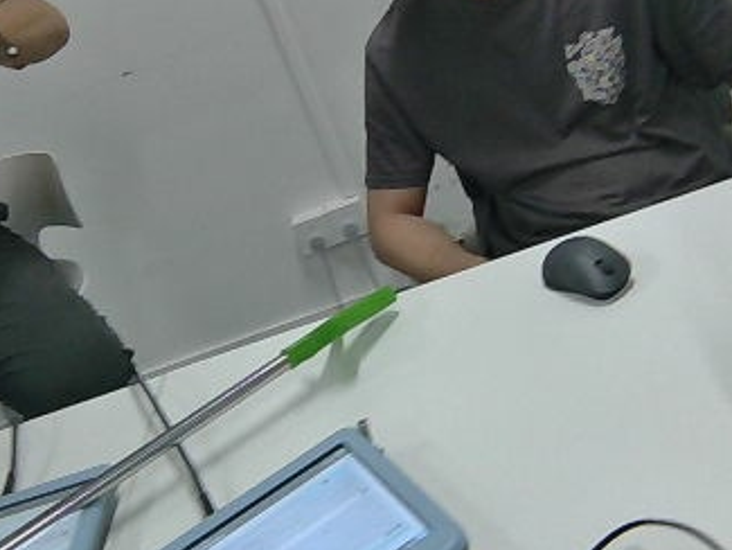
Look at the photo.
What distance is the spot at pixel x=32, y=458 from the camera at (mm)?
1191 millimeters.
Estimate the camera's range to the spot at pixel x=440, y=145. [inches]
58.1 inches.
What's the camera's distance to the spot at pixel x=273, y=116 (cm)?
236.9 centimeters.
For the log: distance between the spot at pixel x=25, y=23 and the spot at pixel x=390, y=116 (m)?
0.548 meters.
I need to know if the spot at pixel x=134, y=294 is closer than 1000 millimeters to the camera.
No.
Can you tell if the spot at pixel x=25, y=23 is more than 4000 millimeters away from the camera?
No.
